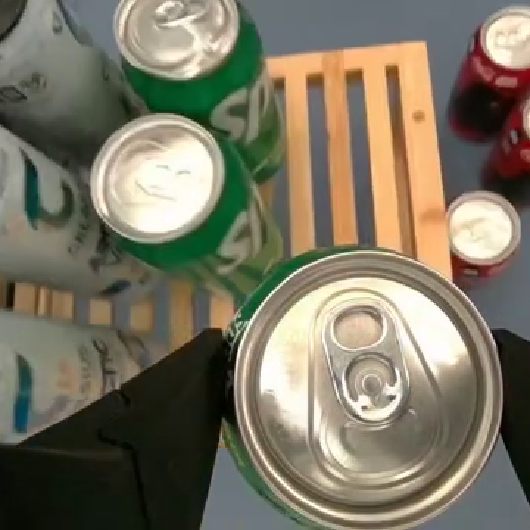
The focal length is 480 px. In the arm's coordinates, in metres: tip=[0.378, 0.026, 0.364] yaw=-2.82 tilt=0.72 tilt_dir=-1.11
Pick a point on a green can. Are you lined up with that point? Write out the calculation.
Green can: at (364, 390)
Spot straight below the gripper: (357, 353)
Offset right in the image: about 0.002 m
Offset up in the image: about -0.010 m
Image right, in the arm's axes = (cos(yaw), sin(yaw)) = (cos(-2.82), sin(-2.82)) = (-0.949, -0.316)
Image up, in the arm's axes = (-sin(yaw), cos(yaw)) = (0.316, -0.949)
Move = offset right * image right + offset up * image up = 0.002 * (-0.949, -0.316) + (-0.010) * (0.316, -0.949) = (-0.005, 0.009) m
Target = tip + move = (0.378, 0.026) + (-0.005, 0.009) = (0.373, 0.035) m
Length of the move = sqrt((-0.005)^2 + 0.009^2) = 0.010 m
Lined up (within 0.02 m)? 0.010 < 0.02, so yes
